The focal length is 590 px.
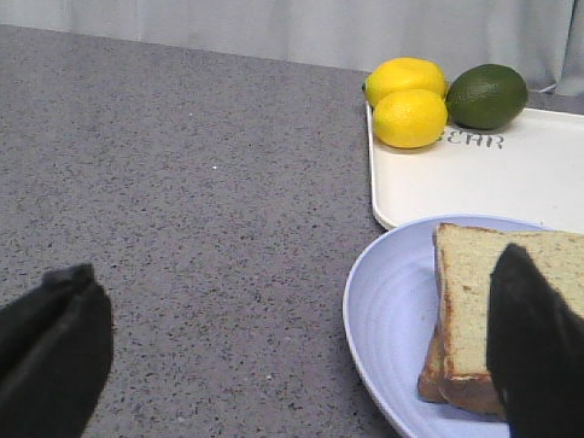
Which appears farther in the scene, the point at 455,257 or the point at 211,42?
the point at 211,42

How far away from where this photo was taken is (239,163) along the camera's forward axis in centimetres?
51.8

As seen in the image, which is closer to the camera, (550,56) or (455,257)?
(455,257)

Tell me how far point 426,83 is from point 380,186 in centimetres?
13.4

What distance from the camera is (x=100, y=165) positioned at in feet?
1.62

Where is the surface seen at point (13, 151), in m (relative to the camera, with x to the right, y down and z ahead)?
(-0.230, -0.056, 0.499)

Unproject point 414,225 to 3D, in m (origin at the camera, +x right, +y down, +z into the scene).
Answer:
(0.086, 0.004, 0.411)

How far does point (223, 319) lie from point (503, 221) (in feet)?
0.69

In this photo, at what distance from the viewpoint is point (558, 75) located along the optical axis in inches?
28.22

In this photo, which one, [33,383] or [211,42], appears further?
[211,42]

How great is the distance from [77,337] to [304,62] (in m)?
0.68

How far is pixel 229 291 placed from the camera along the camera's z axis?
1.268 feet

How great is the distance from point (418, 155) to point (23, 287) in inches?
13.92

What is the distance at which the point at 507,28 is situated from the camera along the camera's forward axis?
0.69 metres

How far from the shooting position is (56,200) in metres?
0.45

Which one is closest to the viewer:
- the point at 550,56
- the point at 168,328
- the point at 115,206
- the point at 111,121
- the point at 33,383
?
the point at 33,383

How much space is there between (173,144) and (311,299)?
0.22 metres

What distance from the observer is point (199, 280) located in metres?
0.39

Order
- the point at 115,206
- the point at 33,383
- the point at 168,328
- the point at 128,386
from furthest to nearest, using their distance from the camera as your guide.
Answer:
the point at 115,206
the point at 168,328
the point at 128,386
the point at 33,383

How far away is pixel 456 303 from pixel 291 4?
1.565 ft

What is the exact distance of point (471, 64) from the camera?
0.72 metres

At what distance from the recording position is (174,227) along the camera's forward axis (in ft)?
1.43

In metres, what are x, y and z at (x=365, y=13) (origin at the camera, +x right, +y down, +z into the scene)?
(0.087, -0.246, 0.695)
